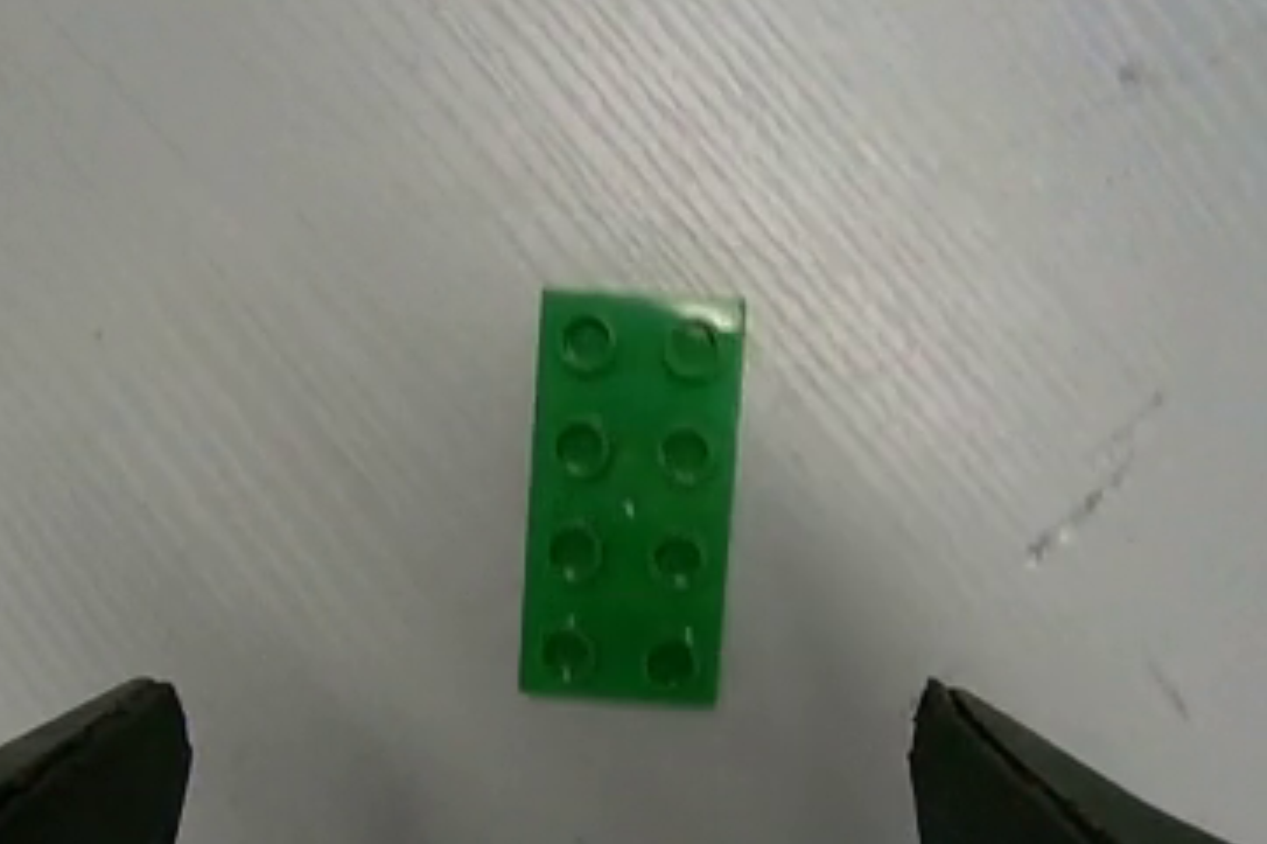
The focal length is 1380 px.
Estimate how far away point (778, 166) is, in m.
0.214
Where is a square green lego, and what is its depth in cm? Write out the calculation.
Location: (638, 411)
Opposite edges: (618, 698), (644, 296)
Size in pixels = √((644 - 618)² + (698 - 296)²) = 403 px
True size ≈ 6.2 cm
Depth = focal length × true size / size in pixels = 1380 × 6.2 / 403 = 21.2 cm
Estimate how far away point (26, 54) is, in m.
0.220
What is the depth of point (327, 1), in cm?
21.6
